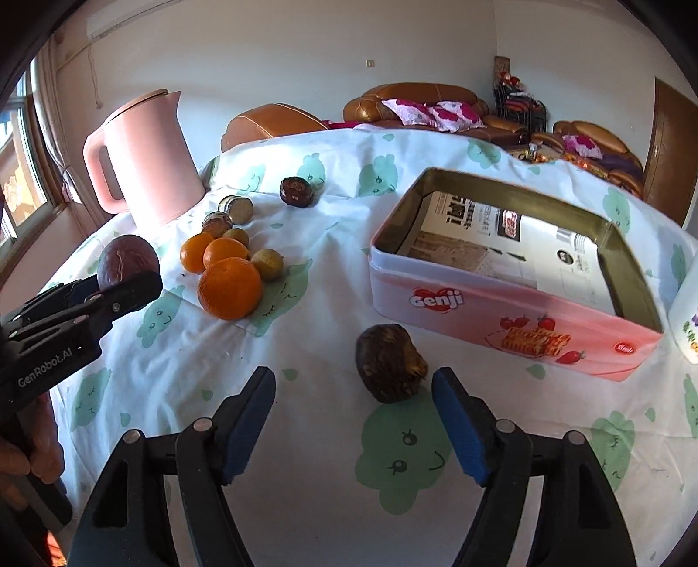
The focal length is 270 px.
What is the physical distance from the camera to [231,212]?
262 millimetres

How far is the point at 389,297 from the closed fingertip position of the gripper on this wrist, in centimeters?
5.0

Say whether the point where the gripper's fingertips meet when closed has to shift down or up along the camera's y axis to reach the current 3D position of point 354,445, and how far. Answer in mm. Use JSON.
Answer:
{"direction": "down", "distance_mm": 32}

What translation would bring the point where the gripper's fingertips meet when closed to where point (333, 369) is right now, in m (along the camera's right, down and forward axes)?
(-0.011, 0.001, 0.013)

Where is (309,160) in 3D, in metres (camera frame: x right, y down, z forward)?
(-0.053, -0.175, 0.299)

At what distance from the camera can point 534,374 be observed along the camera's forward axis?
0.126 meters

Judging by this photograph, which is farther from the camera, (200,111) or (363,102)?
(363,102)

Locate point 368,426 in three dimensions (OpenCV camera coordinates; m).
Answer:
(0.008, 0.061, 0.120)

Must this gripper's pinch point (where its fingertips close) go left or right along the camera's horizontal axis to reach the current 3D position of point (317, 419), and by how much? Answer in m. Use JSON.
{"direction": "left", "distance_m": 0.018}

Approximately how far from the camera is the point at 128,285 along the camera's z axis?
109 mm

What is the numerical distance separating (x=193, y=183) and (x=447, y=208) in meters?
0.386

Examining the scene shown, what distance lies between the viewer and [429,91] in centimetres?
216.8

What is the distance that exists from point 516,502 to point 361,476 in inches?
3.12

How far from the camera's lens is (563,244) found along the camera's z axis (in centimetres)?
19.6

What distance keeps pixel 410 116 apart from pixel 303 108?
959 millimetres

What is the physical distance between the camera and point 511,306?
11.8 centimetres

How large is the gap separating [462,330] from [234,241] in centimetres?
18.5

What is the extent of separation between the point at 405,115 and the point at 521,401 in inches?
95.29

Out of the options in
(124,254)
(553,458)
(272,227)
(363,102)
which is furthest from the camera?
(363,102)

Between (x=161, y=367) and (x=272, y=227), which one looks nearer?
(x=161, y=367)

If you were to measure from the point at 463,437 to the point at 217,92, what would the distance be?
8.067 feet

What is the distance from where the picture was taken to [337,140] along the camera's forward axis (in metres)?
0.293

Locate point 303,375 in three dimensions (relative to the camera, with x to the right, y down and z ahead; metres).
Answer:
(-0.027, 0.041, 0.141)

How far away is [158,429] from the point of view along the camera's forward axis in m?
0.119

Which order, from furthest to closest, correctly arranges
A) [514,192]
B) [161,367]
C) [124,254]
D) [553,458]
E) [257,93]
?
[257,93] → [514,192] → [161,367] → [124,254] → [553,458]

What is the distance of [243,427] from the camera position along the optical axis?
75 millimetres
